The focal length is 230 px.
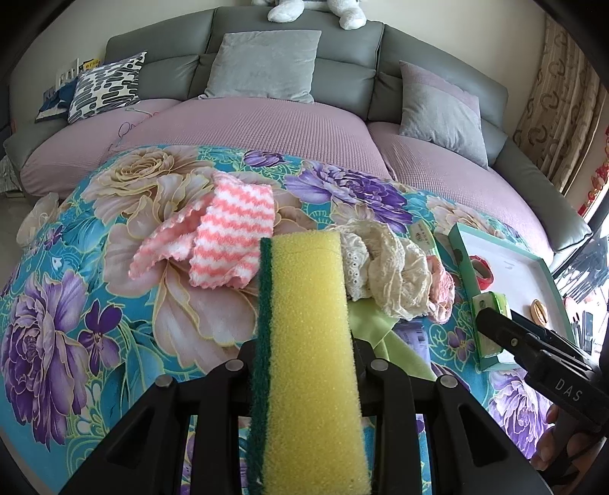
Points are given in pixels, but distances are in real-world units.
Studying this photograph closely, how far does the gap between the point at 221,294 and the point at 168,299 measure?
0.178ft

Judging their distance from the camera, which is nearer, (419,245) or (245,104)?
(419,245)

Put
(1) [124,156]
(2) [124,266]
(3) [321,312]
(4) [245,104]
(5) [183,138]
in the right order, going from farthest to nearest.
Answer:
(4) [245,104]
(5) [183,138]
(1) [124,156]
(2) [124,266]
(3) [321,312]

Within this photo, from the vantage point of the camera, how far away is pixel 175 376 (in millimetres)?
155

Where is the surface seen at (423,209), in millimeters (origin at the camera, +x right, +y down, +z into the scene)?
(208, -91, 359)

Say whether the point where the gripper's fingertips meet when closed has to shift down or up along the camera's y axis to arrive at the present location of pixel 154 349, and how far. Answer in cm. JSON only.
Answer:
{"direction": "down", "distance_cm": 4.1}

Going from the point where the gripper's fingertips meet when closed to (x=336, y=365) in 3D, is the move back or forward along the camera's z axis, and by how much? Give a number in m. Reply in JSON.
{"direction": "back", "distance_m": 0.063}

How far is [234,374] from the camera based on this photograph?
0.07 m

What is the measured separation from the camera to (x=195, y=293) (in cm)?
20.7

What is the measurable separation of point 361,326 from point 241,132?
18.45 inches

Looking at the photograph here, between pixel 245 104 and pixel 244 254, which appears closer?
pixel 244 254

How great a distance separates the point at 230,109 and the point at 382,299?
0.65 meters

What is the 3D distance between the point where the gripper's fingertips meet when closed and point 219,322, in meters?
0.10

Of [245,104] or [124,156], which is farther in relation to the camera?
[245,104]

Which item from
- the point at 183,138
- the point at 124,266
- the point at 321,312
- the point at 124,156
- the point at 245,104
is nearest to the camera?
the point at 321,312

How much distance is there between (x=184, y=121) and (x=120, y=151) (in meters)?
0.18

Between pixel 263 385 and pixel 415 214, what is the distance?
36.2 cm

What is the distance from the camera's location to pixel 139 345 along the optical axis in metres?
0.16

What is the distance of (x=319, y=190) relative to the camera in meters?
0.34

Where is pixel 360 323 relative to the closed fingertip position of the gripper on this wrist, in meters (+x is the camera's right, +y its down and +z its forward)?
(0.045, 0.014, 0.048)

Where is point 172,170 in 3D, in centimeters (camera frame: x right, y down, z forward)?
(-21.1, -14.7, 31.3)

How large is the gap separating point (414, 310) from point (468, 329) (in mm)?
118

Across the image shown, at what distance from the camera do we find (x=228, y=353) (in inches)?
7.09

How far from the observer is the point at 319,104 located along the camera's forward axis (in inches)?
28.00

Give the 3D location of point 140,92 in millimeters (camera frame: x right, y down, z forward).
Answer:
(-764, -795, 672)

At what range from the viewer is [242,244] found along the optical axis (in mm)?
225

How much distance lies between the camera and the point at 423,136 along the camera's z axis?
0.64m
